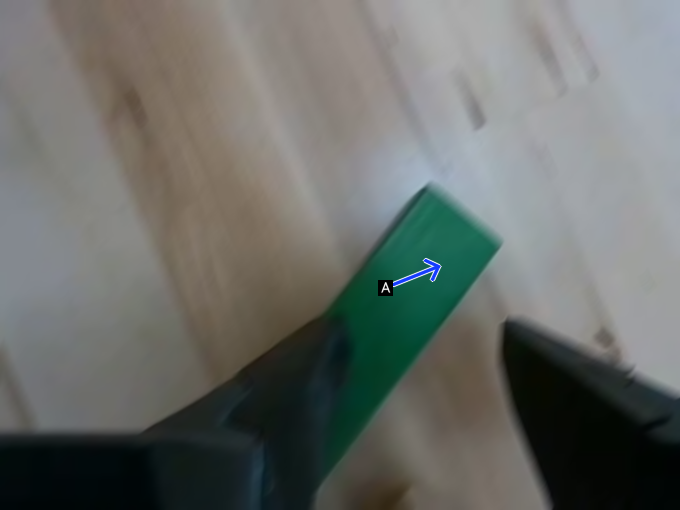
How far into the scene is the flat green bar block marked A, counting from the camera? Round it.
11 cm
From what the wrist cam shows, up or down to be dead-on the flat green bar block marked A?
up
